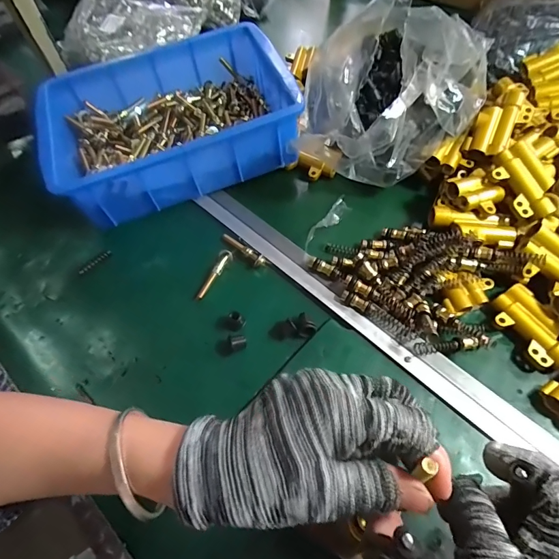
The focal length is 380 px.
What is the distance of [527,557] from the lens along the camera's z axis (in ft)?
0.50

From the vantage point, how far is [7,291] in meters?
0.45

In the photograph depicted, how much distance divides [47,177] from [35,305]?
0.463 ft

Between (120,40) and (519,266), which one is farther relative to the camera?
(120,40)

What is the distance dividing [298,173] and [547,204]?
0.961ft

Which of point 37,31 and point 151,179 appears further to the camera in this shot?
point 37,31

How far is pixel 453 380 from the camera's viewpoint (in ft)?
1.20

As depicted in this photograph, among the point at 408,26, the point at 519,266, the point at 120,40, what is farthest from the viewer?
the point at 120,40

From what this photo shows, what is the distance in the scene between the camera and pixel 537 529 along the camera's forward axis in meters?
0.16

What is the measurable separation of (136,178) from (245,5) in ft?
1.56

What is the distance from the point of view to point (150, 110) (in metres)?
0.54

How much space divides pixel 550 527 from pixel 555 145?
44.1 cm

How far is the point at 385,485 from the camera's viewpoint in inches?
6.50

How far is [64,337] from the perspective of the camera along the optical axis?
0.41m

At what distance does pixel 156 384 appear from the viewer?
372mm

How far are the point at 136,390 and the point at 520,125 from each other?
1.707ft

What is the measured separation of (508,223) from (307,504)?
0.39m

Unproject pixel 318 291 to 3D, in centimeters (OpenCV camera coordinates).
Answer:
(4.3, 1.3, 41.9)

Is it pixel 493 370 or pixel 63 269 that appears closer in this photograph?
pixel 493 370

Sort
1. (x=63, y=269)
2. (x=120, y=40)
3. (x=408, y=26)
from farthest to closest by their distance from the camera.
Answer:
(x=120, y=40)
(x=63, y=269)
(x=408, y=26)

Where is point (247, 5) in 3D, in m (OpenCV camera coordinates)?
(-0.058, -0.493, 0.690)

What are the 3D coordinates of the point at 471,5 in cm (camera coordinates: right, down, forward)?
(34.7, -49.6, 69.5)

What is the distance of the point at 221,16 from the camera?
666mm
